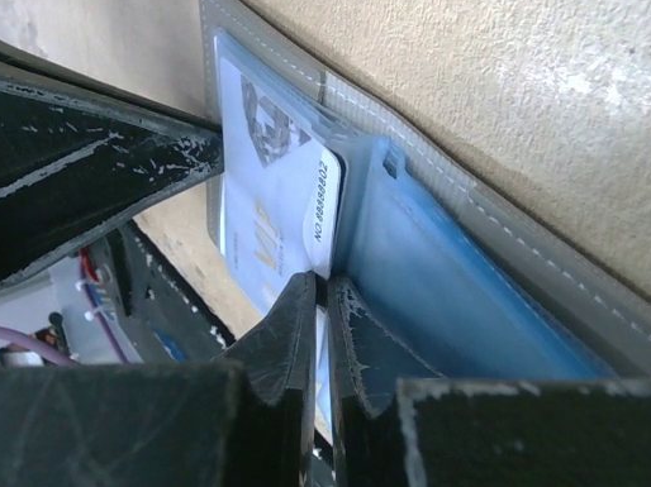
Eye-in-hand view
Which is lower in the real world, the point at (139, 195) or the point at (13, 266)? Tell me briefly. It's the point at (139, 195).
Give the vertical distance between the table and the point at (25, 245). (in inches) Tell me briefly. It's 2.6 in up.
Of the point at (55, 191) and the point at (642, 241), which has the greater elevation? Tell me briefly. It's the point at (55, 191).
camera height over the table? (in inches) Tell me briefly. The camera is at 3.1 in.
